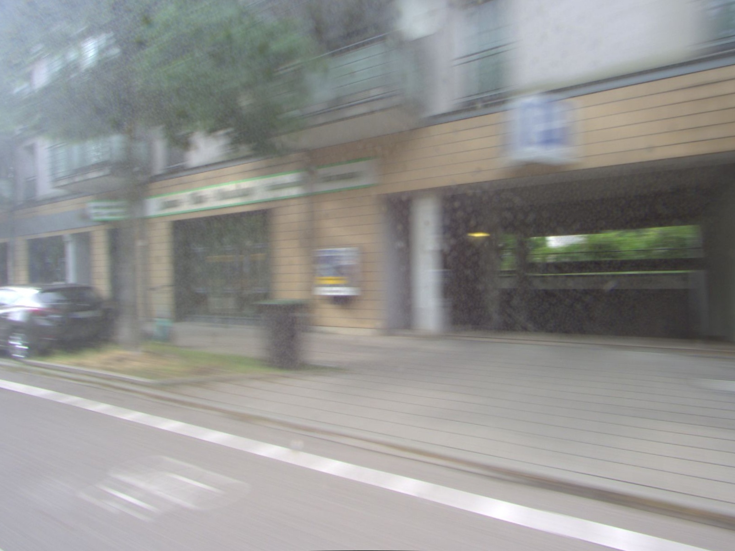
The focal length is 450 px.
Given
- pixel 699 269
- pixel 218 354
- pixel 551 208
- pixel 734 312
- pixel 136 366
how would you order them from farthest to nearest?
pixel 551 208, pixel 699 269, pixel 734 312, pixel 218 354, pixel 136 366

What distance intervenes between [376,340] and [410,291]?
2117mm

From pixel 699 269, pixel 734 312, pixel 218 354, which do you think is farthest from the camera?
pixel 699 269

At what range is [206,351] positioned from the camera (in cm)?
807

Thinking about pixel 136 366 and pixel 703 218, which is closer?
pixel 136 366

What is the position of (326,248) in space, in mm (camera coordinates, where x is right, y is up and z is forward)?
(-951, 609, 10533)

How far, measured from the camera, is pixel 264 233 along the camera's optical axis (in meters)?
12.9

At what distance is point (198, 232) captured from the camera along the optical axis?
44.9 ft

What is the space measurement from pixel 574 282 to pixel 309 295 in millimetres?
13831

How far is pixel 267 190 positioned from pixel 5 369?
21.0 feet

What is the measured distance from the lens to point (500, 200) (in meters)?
13.4

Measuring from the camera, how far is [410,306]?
11.2 meters

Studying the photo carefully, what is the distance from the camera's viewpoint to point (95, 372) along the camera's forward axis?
7024mm

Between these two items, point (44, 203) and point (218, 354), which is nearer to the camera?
point (218, 354)

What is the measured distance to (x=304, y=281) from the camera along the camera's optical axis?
10873 mm

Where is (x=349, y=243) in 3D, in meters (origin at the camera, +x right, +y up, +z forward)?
(-0.42, 0.69, 10.22)

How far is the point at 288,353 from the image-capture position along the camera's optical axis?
682 centimetres

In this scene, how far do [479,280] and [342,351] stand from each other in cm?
901

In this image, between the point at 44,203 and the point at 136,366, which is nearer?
the point at 136,366

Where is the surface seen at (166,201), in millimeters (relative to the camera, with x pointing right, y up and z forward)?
(-6078, 2150, 13594)

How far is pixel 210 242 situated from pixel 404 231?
19.9 ft

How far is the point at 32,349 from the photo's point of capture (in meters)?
8.50

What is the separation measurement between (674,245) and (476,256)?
11.4 metres
